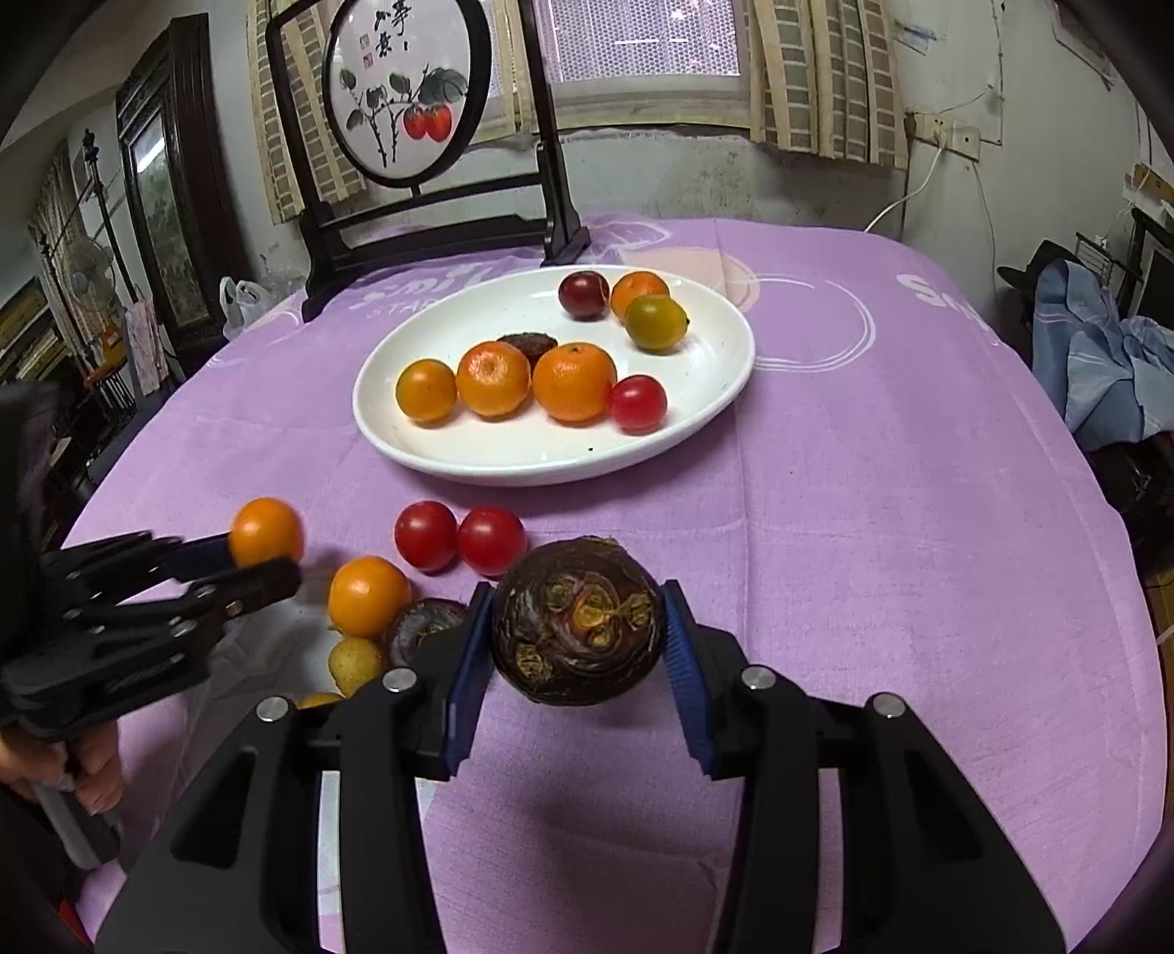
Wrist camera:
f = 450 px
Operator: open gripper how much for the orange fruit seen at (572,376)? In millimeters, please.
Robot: 43 millimeters.
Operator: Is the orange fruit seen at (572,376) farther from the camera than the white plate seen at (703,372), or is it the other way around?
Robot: The white plate.
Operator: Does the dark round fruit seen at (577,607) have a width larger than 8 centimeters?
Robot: Nope.
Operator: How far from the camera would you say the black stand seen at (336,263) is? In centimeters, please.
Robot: 50.4 centimeters.
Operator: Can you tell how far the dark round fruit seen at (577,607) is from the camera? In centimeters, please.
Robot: 10.4 centimeters.
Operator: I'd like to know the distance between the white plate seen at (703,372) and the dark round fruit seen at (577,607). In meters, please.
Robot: 0.207 meters.
